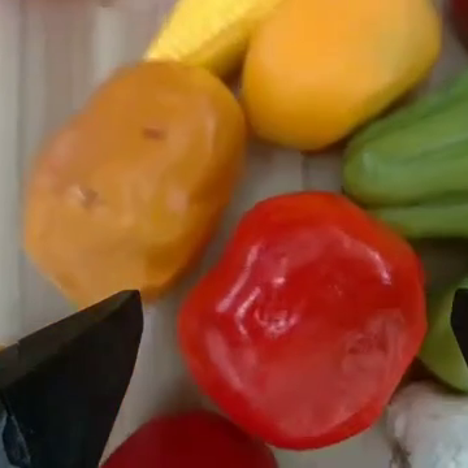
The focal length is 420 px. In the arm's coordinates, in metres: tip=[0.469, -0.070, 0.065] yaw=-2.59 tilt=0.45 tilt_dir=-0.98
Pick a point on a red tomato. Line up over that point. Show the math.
Red tomato: pixel (300, 312)
Where the gripper would land: (296, 310)
Offset right in the image ~ 0.002 m
Offset up in the image ~ -0.001 m
Image right, in the arm's axes = (cos(yaw), sin(yaw)) = (cos(-2.59), sin(-2.59)) = (-0.852, -0.524)
Image up, in the arm's axes = (-sin(yaw), cos(yaw)) = (0.524, -0.852)
Move = offset right * image right + offset up * image up = 0.002 * (-0.852, -0.524) + (-0.001) * (0.524, -0.852) = (-0.002, 0.000) m
Goal = tip + move = (0.469, -0.070) + (-0.002, 0.000) = (0.467, -0.070) m
Length of the move = sqrt((-0.002)**2 + 0.000**2) = 0.002 m
Already lined up (within 0.02 m)? 0.002 < 0.02, so yes
